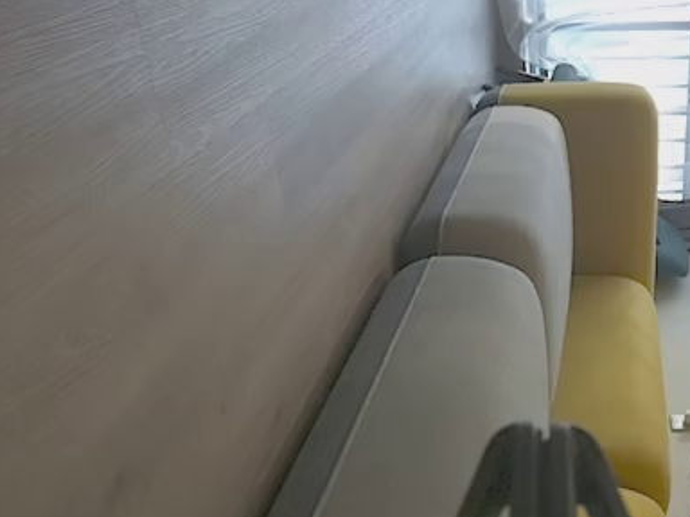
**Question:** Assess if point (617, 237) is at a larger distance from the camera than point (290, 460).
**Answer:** Yes.

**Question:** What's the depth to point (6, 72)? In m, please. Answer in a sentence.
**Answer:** From the viewpoint of this photo, point (6, 72) is 0.82 m away.

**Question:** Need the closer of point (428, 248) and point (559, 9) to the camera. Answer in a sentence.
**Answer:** Point (428, 248) and point (559, 9) differ in depth, and the closer of them is point (428, 248).

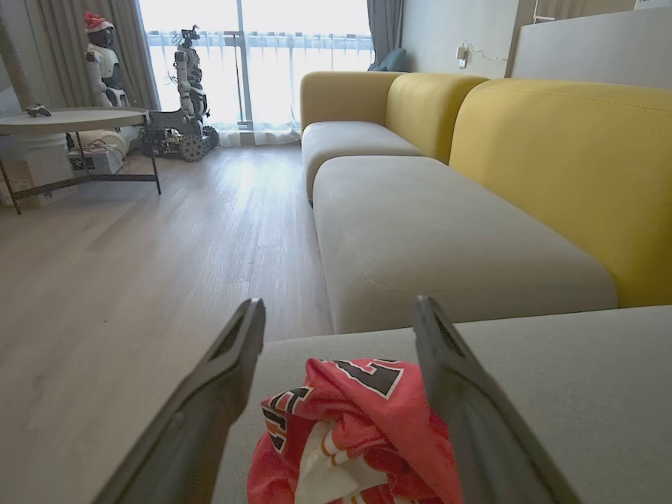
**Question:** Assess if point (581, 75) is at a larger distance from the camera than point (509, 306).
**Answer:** Yes.

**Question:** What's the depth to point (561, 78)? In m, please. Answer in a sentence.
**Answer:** From the viewpoint of this photo, point (561, 78) is 1.41 m away.

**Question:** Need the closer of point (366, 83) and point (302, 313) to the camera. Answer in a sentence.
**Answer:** Point (366, 83) and point (302, 313) differ in depth, and the closer of them is point (302, 313).

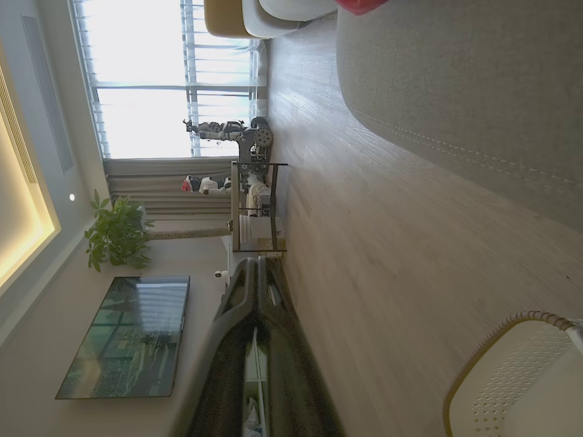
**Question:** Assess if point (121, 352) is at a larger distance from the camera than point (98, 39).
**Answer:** No.

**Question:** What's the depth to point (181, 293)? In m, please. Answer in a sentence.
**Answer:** From the viewpoint of this photo, point (181, 293) is 2.61 m away.

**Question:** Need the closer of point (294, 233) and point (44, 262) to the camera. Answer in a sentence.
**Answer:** Point (294, 233) and point (44, 262) differ in depth, and the closer of them is point (294, 233).

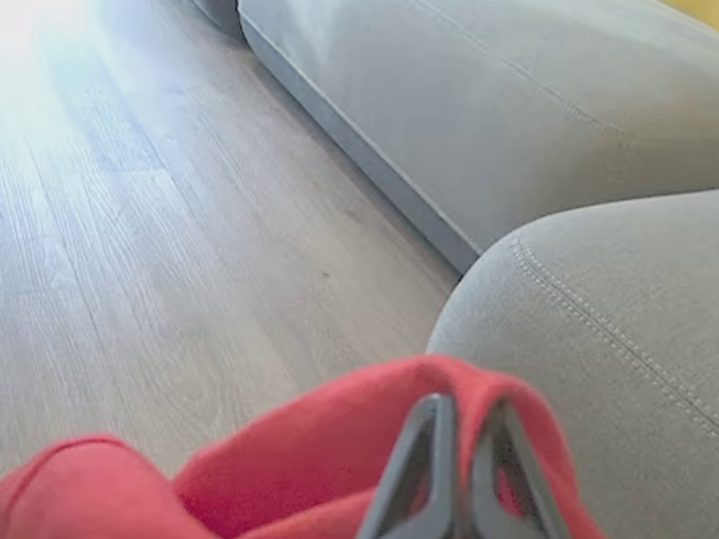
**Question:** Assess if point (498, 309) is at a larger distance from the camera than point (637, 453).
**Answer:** Yes.

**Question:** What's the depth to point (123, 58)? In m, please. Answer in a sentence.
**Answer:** From the viewpoint of this photo, point (123, 58) is 1.65 m away.

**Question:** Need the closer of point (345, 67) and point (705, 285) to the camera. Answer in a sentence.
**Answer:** Point (345, 67) and point (705, 285) differ in depth, and the closer of them is point (705, 285).

